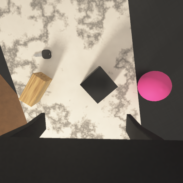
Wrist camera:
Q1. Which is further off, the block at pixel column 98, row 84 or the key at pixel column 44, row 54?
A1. The key

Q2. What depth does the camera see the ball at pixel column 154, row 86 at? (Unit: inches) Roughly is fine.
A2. 9 in

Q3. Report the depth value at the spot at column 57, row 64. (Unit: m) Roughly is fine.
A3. 0.28 m

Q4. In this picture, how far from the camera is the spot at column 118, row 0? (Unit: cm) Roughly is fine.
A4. 25 cm

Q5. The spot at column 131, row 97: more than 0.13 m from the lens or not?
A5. Yes

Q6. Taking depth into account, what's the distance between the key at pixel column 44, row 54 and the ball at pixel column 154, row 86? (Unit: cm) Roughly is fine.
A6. 25 cm

